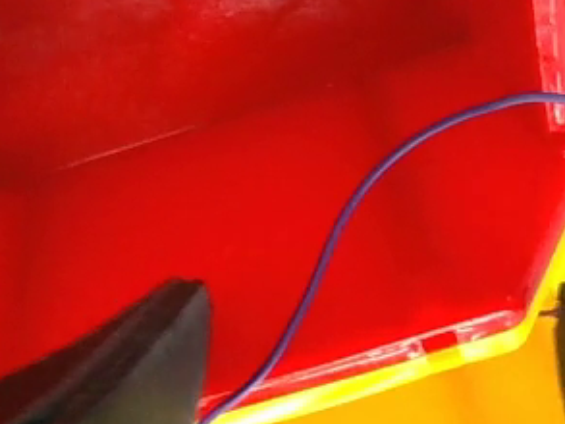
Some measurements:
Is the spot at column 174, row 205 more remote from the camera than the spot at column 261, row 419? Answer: Yes
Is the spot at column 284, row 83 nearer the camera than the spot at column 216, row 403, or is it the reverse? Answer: The spot at column 216, row 403
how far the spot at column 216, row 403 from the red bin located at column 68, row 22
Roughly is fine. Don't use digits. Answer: Three inches
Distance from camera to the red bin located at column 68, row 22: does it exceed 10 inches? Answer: No
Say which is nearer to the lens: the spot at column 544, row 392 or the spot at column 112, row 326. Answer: The spot at column 112, row 326
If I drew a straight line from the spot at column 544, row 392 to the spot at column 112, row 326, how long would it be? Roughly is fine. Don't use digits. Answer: Seven inches
